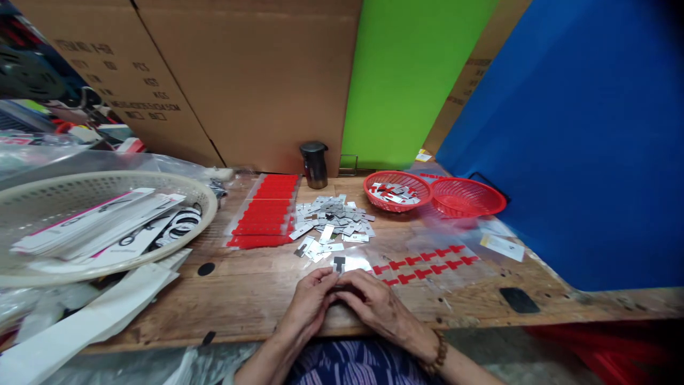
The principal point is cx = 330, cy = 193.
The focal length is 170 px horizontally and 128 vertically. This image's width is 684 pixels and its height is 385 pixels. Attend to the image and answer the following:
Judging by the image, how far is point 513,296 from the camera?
0.319 meters

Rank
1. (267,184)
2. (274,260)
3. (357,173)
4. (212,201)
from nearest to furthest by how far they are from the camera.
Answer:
(274,260), (212,201), (267,184), (357,173)

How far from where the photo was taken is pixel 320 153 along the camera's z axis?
0.484 metres

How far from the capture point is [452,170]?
24.14 inches

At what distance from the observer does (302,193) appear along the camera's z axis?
57.0cm

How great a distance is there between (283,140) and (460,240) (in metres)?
0.612

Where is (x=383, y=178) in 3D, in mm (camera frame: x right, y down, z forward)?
(178, -66, 560)

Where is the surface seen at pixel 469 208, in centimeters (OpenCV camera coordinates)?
(41.1, 5.8, 49.3)

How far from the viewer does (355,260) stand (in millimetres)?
373

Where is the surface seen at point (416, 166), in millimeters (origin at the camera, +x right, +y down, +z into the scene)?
(364, -152, 706)

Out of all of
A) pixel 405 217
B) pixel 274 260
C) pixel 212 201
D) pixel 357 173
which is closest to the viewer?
pixel 274 260

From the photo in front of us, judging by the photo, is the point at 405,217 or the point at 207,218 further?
the point at 405,217

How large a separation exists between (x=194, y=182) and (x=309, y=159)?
1.073 feet

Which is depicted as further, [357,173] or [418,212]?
[357,173]

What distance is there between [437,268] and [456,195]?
31.2cm

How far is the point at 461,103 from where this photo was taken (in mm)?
587

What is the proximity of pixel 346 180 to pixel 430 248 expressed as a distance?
1.206 ft

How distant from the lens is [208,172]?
0.605 metres

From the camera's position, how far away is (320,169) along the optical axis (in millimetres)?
526

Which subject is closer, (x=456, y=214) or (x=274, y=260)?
(x=274, y=260)

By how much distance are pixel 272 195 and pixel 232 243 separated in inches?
8.04

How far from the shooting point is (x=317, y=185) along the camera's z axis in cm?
57.2

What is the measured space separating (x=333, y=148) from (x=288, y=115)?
0.172 m
